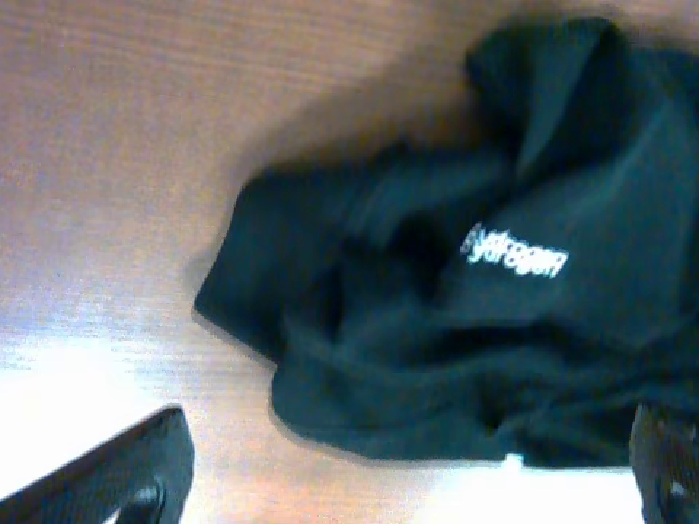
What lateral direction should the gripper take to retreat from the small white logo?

left

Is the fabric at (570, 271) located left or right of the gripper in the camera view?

right

